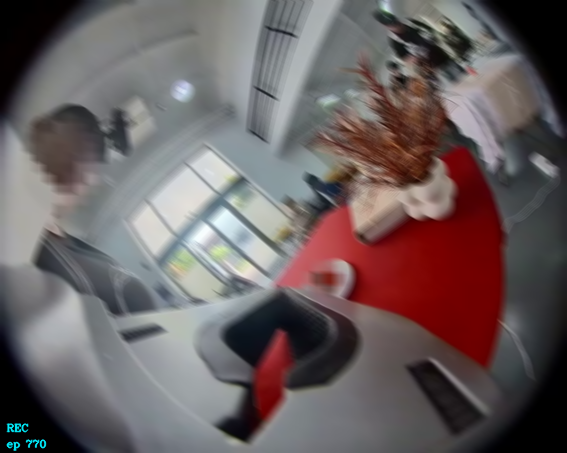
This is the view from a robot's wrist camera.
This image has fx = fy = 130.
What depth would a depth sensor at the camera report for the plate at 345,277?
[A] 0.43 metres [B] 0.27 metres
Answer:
[B] 0.27 metres
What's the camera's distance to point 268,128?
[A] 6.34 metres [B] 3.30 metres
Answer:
[B] 3.30 metres
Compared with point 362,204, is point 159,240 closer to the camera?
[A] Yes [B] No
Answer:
[B] No
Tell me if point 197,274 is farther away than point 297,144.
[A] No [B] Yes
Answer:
[A] No
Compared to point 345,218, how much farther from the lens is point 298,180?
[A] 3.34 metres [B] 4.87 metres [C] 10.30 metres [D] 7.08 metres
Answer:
[A] 3.34 metres
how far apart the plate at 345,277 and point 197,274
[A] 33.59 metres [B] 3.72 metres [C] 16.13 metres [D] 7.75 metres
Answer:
[B] 3.72 metres
